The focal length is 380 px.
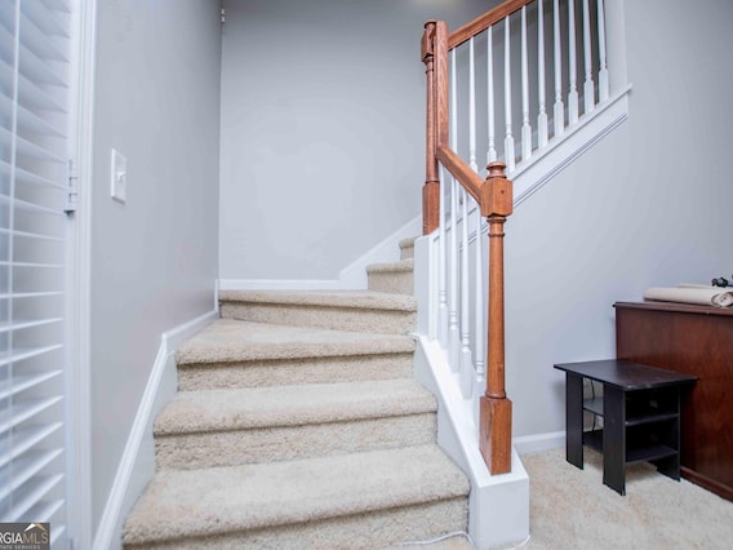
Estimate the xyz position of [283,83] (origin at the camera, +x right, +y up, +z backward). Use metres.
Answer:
(-0.54, 1.25, -2.49)

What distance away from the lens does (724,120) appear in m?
2.07

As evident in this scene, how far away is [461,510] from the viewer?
3.71 feet

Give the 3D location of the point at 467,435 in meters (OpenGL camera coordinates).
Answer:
(0.32, -0.51, -1.18)

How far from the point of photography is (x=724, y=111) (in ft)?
6.81

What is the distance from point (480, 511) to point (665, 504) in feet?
2.61

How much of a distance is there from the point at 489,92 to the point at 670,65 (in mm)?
1137

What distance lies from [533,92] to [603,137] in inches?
47.2

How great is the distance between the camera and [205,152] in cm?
201

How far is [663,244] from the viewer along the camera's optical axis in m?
1.94

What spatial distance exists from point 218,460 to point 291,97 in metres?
2.17

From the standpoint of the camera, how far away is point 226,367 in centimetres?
141

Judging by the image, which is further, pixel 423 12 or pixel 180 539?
pixel 423 12

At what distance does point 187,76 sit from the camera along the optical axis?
1666mm

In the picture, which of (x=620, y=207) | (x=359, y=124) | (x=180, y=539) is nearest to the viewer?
(x=180, y=539)

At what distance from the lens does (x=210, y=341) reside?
4.88 feet

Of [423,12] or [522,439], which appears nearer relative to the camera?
[522,439]

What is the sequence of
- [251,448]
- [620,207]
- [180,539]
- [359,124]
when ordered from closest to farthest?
[180,539] < [251,448] < [620,207] < [359,124]

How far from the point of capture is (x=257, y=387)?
1.43 meters

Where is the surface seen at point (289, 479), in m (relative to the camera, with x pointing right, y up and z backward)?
(-0.23, -0.61, -1.13)

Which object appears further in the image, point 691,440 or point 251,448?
point 691,440

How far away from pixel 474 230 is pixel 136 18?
1389mm

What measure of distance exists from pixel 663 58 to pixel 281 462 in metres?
2.67
